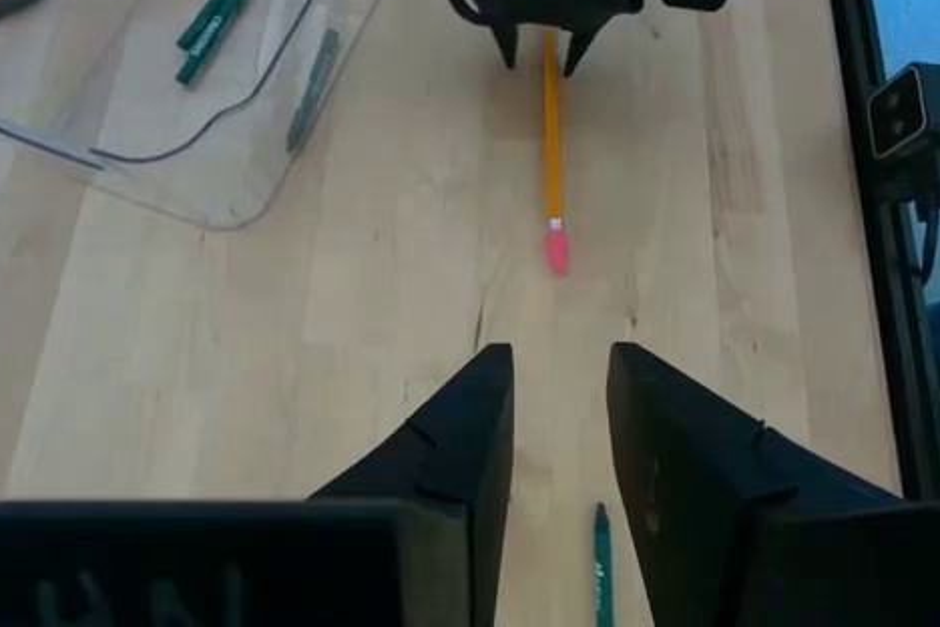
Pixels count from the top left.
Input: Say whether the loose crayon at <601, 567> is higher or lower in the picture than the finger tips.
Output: lower
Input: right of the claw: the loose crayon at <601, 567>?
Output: yes
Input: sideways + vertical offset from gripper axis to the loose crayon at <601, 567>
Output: 4.1 centimeters right, 19.7 centimeters down
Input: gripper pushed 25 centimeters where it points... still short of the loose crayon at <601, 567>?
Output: no
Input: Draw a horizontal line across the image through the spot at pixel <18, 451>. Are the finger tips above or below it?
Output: above
